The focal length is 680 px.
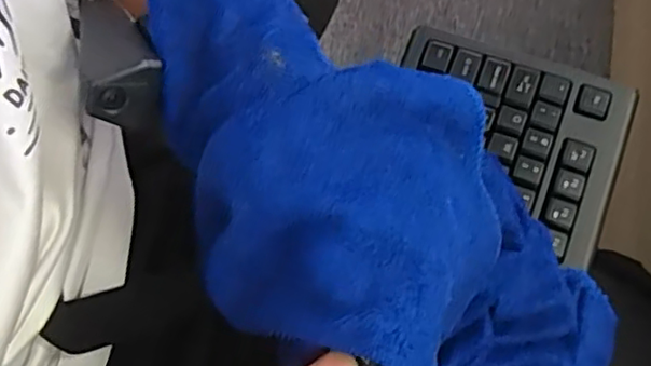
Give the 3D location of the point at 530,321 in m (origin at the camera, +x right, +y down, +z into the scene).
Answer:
(0.111, 0.075, 0.360)

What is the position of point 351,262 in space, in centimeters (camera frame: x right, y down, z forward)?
(1.0, 2.9, 24.8)

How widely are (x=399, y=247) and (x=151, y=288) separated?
208 millimetres

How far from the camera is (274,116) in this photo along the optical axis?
0.252 metres

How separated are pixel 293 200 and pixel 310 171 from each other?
0.041 ft

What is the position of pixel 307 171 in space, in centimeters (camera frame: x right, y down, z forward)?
(-0.6, -0.4, 24.9)

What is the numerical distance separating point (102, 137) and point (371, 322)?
9.25 inches

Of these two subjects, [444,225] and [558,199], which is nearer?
[444,225]

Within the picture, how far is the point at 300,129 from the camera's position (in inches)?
9.92

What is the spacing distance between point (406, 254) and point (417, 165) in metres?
0.038

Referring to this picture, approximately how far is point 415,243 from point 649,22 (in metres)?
0.993

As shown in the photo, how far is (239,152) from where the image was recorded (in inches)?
9.95

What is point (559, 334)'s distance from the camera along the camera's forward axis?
1.185 ft

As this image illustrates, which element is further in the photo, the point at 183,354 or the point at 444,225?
the point at 183,354

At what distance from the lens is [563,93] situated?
0.419m

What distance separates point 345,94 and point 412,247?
0.204ft

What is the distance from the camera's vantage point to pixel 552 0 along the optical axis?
1075 millimetres

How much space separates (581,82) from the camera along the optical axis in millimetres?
423

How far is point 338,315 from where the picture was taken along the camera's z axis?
24.6 centimetres

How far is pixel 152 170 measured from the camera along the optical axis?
1.407 ft
